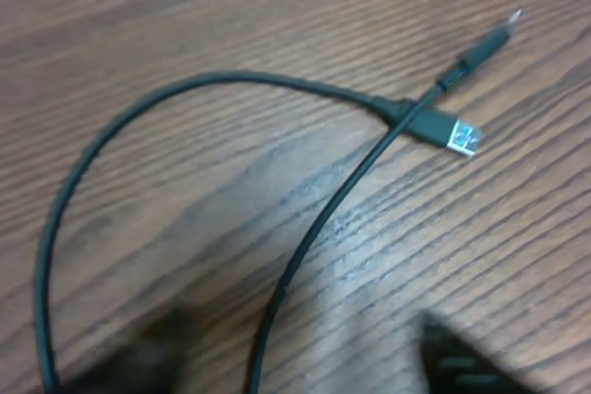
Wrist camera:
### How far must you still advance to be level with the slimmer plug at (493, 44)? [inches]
4.2 in

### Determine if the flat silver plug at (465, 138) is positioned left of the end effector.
no

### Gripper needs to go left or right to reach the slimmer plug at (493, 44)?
right

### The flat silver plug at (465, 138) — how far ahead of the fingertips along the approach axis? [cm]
8.0 cm

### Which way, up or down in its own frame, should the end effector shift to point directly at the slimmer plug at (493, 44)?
up

